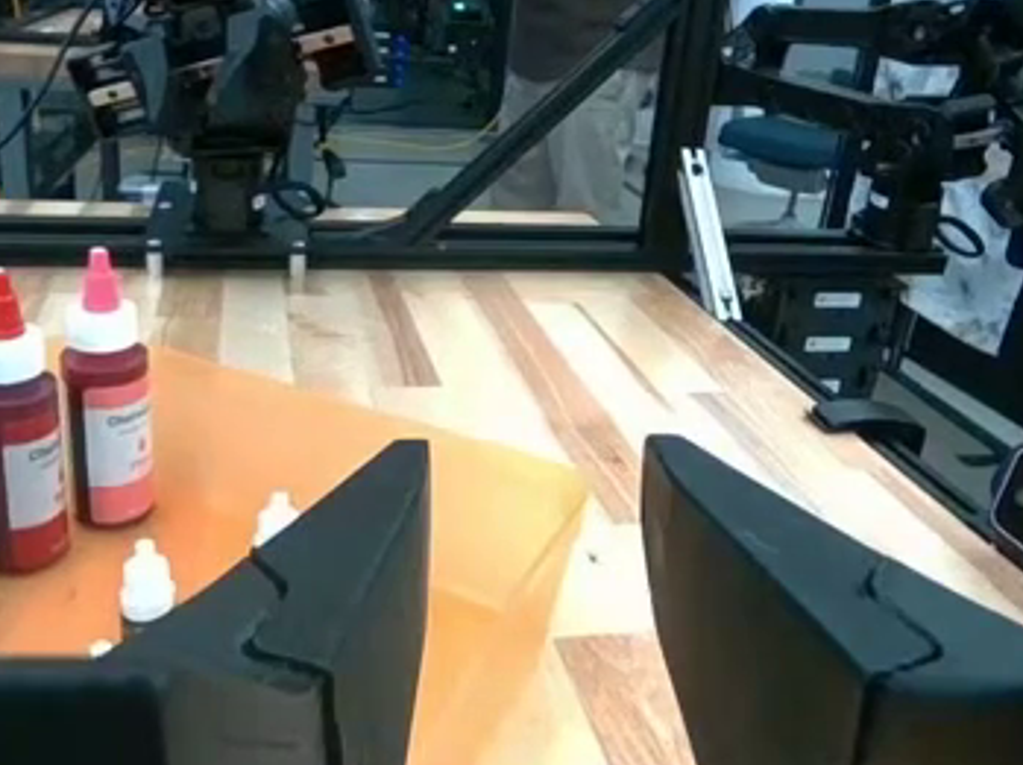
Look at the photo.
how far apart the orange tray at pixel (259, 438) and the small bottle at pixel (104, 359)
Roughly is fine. Roughly 7 cm.
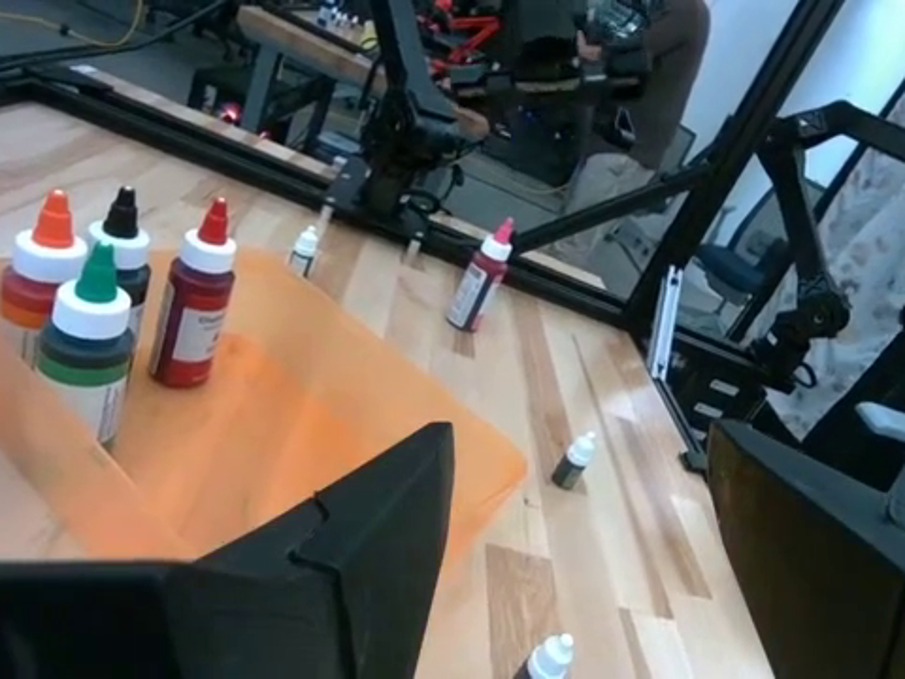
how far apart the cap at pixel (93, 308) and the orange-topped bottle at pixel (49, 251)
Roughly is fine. Roughly 5 cm.
